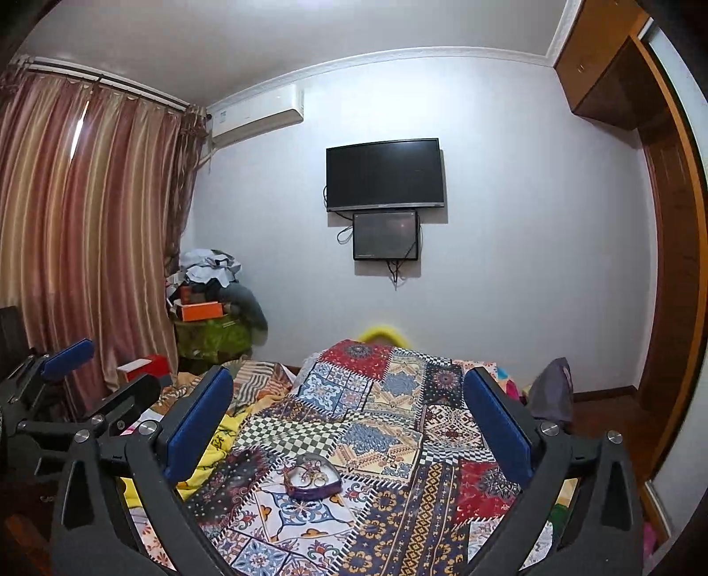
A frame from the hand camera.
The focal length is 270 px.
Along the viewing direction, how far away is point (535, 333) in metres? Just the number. 1.40
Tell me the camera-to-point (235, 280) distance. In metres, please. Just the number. 1.90
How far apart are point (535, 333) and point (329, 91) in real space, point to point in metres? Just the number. 2.19
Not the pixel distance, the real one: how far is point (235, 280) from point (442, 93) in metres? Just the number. 1.98
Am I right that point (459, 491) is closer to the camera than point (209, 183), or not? Yes
